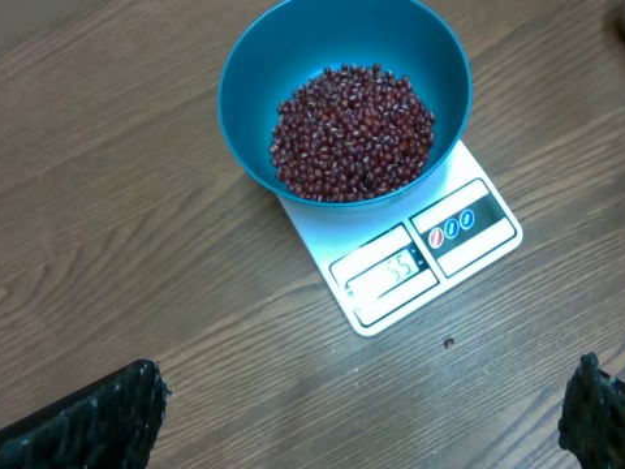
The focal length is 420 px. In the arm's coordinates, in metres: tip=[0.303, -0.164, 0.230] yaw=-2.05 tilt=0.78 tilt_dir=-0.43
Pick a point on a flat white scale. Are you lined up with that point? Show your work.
Flat white scale: pixel (427, 262)
Spot straight below the gripper: (383, 379)
Gap right in the image ≈ 0.034 m
Gap up in the image ≈ 0.086 m
Image right, in the arm's axes = (cos(yaw), sin(yaw)) = (cos(-2.05), sin(-2.05)) = (-0.461, -0.887)
Image up, in the arm's axes = (-sin(yaw), cos(yaw)) = (0.887, -0.461)
Move = gap right × image right + gap up × image up = 0.034 × (-0.461, -0.887) + 0.086 × (0.887, -0.461) = (0.061, -0.070) m
Goal = tip + move = (0.303, -0.164) + (0.061, -0.070) = (0.364, -0.234) m
Length of the move = √(0.061² + (-0.070)²) = 0.093 m
Lined up (within 0.02 m)? 0.093 ≥ 0.02, so no
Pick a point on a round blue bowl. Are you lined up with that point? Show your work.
Round blue bowl: pixel (249, 81)
Spot straight below the gripper: (383, 379)
Gap right in the image ≈ -0.094 m
Gap up in the image ≈ 0.203 m
Image right, in the arm's axes = (cos(yaw), sin(yaw)) = (cos(-2.05), sin(-2.05)) = (-0.461, -0.887)
Image up, in the arm's axes = (-sin(yaw), cos(yaw)) = (0.887, -0.461)
Move = gap right × image right + gap up × image up = -0.094 × (-0.461, -0.887) + 0.203 × (0.887, -0.461) = (0.223, -0.010) m
Goal = tip + move = (0.303, -0.164) + (0.223, -0.010) = (0.526, -0.174) m
Length of the move = √(0.223² + (-0.010)²) = 0.223 m
Lined up (within 0.02 m)? 0.223 ≥ 0.02, so no
